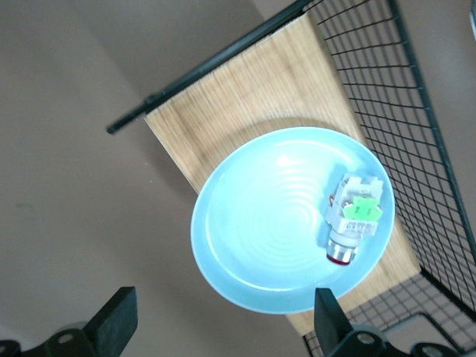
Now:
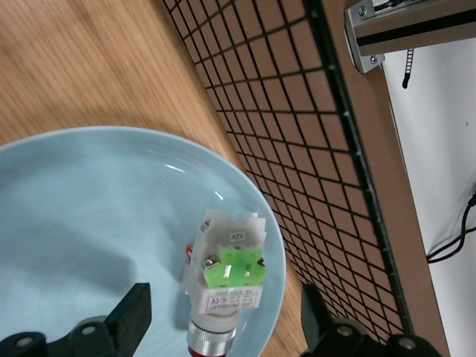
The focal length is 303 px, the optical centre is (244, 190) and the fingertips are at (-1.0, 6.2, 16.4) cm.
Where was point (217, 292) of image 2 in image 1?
[350, 221]
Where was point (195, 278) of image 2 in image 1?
[337, 213]
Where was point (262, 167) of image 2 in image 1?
[384, 148]
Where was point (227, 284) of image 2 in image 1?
[356, 218]
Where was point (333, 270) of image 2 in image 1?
[427, 215]
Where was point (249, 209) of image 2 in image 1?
[372, 174]
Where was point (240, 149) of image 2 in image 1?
[368, 136]
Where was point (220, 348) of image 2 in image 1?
[347, 257]
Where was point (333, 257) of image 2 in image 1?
[427, 206]
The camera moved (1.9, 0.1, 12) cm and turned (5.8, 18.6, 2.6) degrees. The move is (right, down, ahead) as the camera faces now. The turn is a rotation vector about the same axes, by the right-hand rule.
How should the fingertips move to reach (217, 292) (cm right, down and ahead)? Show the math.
Same point in image 1: (350, 221)
Lens distortion: small
With the camera's turn undone = (350, 221) rotated by (-5.8, -18.6, -2.6) degrees = (250, 247)
Disparity in y = 247 − 292 = -45 px
Pixels from centre = 247 − 190 = 57 px
Depth = (focal length × move down − pixels from centre × move ahead) ÷ disparity = (303 × 0.1 − 57 × 12) ÷ (-45) = (30.3 − 684) ÷ (-45) = -653.7 ÷ (-45) = 14.5 cm
Right of the camera = (x − centre x) × depth ÷ focal length = (217 − 244) × 14.5 ÷ 303 = -1.3 cm
Down from the camera = (y − centre y) × depth ÷ focal length = (292 − 190) × 14.5 ÷ 303 = 4.9 cm
From the fingertips = (right, down, depth) − fingertips = (-1.3, 4.9, 14.5) − (-1.0, 6.2, 16.4) = (-0.3, -1.3, -1.9) cm
Is that point where the fingertips would close? maybe
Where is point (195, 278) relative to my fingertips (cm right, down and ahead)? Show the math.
Same point in image 1: (337, 213)
Lens distortion: small
With the camera's turn undone = (337, 213) rotated by (-5.8, -18.6, -2.6) degrees = (238, 241)
Disparity in x = 238 − 195 = 43 px
Pixels from centre = 238 − 244 = -6 px
Depth = (focal length × move right − pixels from centre × move ahead) ÷ disparity = (303 × 1.9 − (-6) × 12) ÷ 43 = (575.7 − (-72)) ÷ 43 = 647.7 ÷ 43 = 15.1 cm
Right of the camera = (x − centre x) × depth ÷ focal length = (195 − 244) × 15.1 ÷ 303 = -2.4 cm
Down from the camera = (y − centre y) × depth ÷ focal length = (278 − 190) × 15.1 ÷ 303 = 4.4 cm
From the fingertips = (right, down, depth) − fingertips = (-2.4, 4.4, 15.1) − (-1.0, 6.2, 16.4) = (-1.4, -1.8, -1.3) cm
Is that point where the fingertips would close? no
